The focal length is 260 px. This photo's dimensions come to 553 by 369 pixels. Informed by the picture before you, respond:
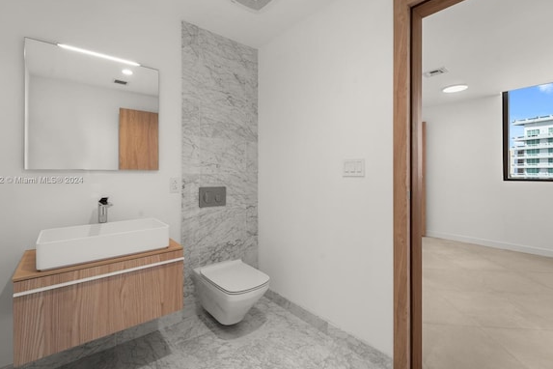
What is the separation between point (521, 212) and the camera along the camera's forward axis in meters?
3.97

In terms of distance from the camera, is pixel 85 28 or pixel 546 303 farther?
pixel 546 303

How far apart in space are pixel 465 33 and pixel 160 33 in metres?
2.60

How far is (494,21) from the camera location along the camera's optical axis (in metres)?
2.13

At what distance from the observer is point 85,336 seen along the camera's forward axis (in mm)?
1226

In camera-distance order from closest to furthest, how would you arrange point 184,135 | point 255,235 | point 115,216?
point 115,216, point 184,135, point 255,235

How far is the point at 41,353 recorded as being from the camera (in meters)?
1.12

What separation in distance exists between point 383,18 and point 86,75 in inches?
75.5

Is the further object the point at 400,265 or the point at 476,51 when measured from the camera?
the point at 476,51

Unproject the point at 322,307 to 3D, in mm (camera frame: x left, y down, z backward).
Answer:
(-348, 933, -1984)

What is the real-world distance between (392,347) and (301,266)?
32.3 inches

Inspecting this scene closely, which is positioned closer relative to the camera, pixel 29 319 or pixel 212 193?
pixel 29 319

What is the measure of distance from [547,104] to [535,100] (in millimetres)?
184

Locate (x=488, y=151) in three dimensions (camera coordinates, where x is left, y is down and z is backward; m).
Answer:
(-3.39, -0.54, -4.24)

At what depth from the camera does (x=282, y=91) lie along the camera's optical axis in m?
2.28

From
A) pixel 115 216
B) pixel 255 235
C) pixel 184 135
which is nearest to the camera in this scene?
pixel 115 216

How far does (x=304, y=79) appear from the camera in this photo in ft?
6.83

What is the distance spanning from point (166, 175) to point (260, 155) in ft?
3.03

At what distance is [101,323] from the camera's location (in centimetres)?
127

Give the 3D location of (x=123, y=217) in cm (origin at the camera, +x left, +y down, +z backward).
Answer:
(109, 24, -180)

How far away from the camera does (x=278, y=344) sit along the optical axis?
5.91 feet

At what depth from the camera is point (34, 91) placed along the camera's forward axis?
58.1 inches

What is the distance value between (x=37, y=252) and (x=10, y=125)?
82 cm
